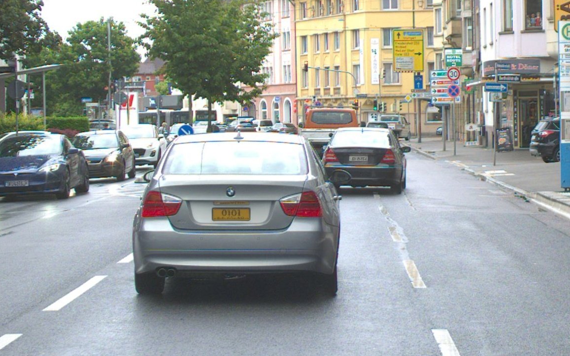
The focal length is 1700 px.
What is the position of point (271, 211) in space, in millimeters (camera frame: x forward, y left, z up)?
(13368, 102, -258)

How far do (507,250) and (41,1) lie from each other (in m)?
27.9

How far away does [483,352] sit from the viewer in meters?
11.5

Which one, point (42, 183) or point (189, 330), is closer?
point (189, 330)

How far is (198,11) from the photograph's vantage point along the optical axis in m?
45.1

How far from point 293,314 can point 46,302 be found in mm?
2249

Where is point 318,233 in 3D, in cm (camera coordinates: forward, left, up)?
(1342, -27, -44)

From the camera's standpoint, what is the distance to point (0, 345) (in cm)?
1139

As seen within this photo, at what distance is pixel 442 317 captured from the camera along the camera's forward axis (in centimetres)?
1304

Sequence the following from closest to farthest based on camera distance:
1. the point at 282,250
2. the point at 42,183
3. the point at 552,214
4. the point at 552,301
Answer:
the point at 282,250 < the point at 552,301 < the point at 552,214 < the point at 42,183

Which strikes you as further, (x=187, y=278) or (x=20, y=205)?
(x=20, y=205)

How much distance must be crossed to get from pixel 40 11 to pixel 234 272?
34650 millimetres

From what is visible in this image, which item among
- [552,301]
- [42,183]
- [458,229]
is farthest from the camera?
[42,183]

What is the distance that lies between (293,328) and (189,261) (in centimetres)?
124

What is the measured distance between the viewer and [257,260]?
13.4 metres

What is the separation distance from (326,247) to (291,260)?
0.30 m

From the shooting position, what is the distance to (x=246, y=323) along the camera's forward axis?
1279cm

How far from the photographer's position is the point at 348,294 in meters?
14.2

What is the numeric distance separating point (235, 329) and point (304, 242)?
1191mm

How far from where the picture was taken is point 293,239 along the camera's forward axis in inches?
528

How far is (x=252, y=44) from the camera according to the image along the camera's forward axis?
152 feet

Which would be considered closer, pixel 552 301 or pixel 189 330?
pixel 189 330

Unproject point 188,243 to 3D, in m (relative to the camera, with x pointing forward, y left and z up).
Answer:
(13.40, 0.76, -0.51)
